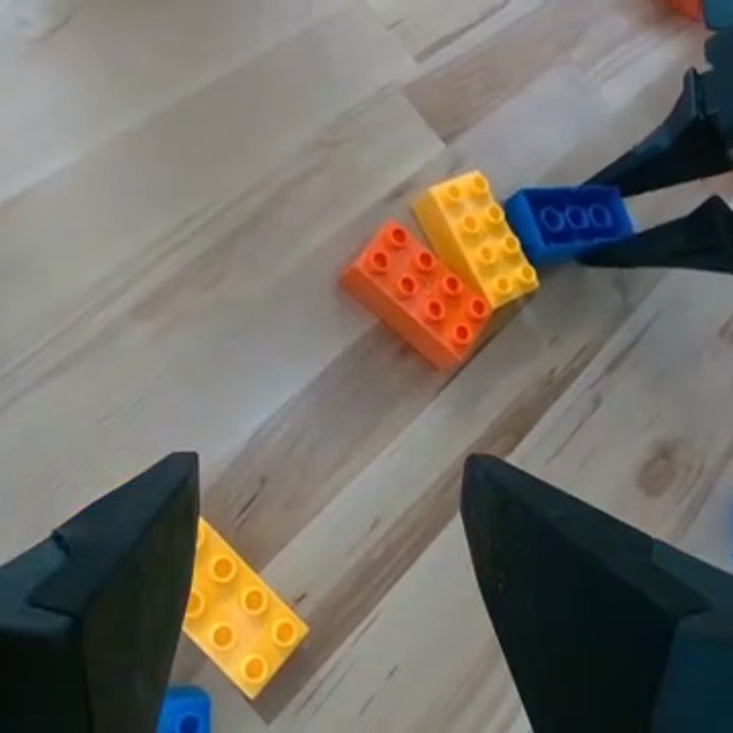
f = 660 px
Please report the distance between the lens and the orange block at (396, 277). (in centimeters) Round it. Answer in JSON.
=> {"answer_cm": 29}
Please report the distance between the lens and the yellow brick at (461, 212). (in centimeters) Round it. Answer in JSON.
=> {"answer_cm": 31}
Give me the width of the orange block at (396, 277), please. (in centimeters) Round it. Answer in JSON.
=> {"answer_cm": 4}
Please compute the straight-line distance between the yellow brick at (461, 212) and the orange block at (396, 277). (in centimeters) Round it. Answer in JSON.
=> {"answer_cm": 5}
